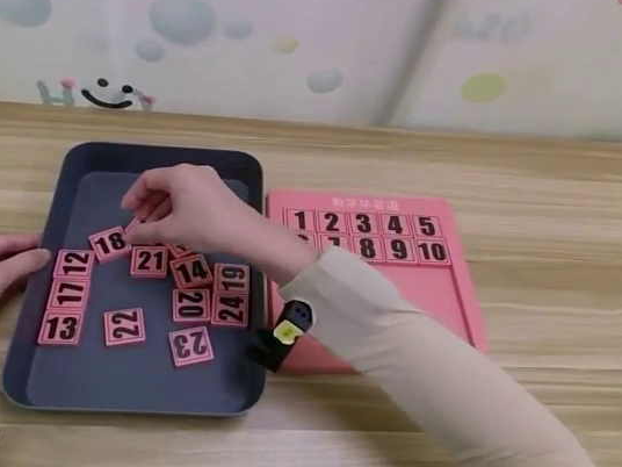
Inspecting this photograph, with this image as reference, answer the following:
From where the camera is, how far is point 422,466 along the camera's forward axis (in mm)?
443

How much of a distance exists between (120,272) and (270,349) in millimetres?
168

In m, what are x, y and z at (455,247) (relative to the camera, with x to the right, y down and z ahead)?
(0.135, 0.014, 0.551)

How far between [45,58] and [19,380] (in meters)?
0.339

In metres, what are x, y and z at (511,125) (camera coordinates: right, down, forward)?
(0.231, -0.140, 0.672)

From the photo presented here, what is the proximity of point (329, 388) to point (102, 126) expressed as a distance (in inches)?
14.76

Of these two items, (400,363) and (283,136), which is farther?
(283,136)

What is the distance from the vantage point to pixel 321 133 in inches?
24.67

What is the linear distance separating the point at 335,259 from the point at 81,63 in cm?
36.6

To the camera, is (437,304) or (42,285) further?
(437,304)

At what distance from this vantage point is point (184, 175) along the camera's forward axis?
0.383 m

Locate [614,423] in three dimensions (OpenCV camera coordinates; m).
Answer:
(0.240, 0.165, 0.490)

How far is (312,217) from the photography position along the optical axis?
0.540m

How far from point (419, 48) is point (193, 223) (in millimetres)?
327

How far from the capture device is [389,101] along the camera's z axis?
61.8 centimetres

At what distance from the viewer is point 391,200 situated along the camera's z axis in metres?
0.574

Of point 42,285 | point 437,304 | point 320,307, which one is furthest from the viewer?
point 437,304

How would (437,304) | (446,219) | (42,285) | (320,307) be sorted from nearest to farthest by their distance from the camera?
1. (320,307)
2. (42,285)
3. (437,304)
4. (446,219)

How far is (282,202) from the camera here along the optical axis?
54.4cm

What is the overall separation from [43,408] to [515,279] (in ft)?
1.414

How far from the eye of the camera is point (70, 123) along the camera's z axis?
1.864 feet

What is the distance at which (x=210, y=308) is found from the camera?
1.517ft
